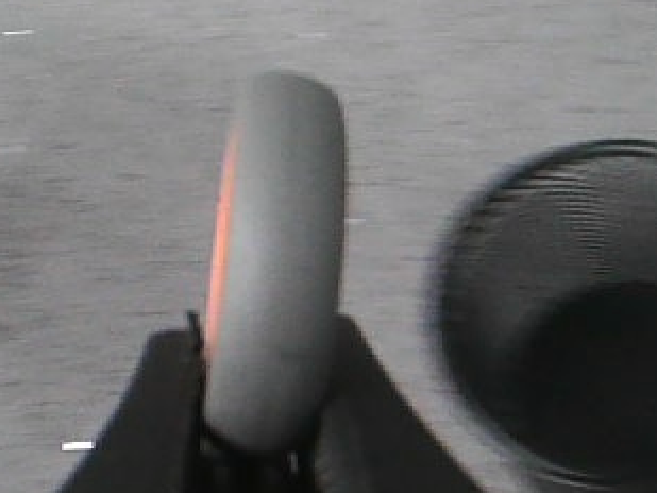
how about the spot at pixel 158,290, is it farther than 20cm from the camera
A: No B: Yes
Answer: B
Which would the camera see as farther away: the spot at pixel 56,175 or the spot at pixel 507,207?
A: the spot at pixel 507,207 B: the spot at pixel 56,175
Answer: B
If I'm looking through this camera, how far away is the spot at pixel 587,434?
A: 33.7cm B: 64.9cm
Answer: A
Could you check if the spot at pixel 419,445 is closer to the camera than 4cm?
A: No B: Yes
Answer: A
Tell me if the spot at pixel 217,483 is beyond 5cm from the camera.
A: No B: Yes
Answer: B
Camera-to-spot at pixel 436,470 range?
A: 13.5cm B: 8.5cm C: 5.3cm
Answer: B
